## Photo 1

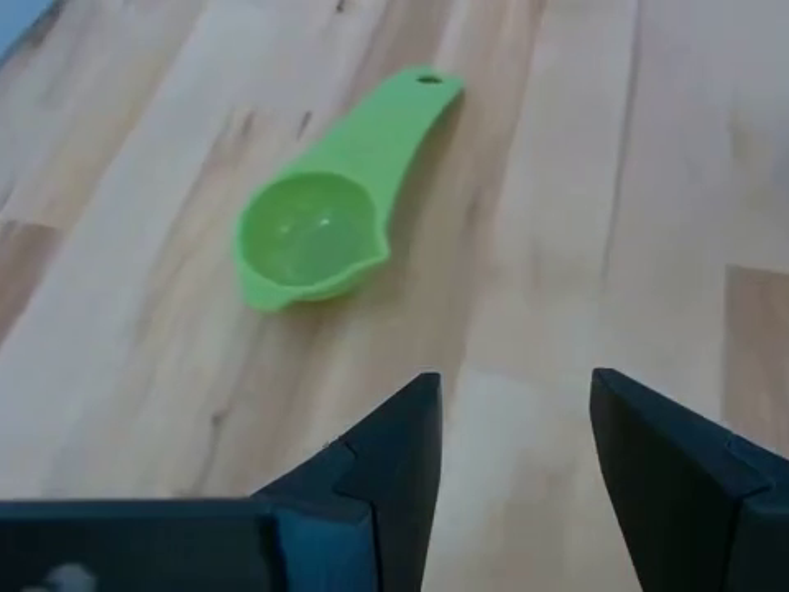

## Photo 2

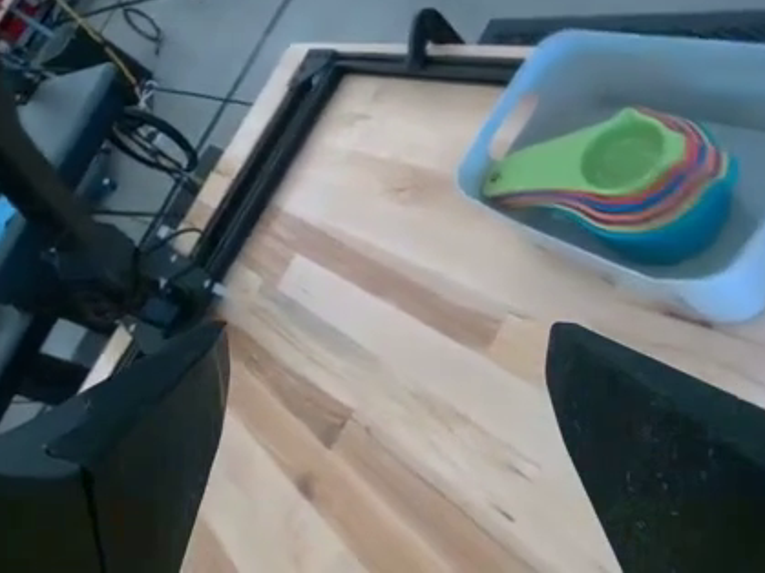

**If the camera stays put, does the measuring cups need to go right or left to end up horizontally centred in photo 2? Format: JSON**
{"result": "left"}

